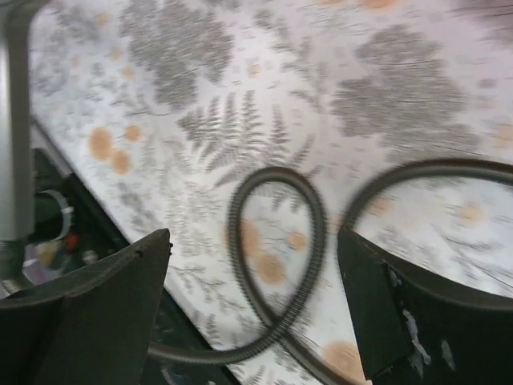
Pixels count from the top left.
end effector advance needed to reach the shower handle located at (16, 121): 5.1 cm
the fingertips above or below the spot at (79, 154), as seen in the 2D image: below
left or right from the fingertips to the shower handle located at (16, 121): left
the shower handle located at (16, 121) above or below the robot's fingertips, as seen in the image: above
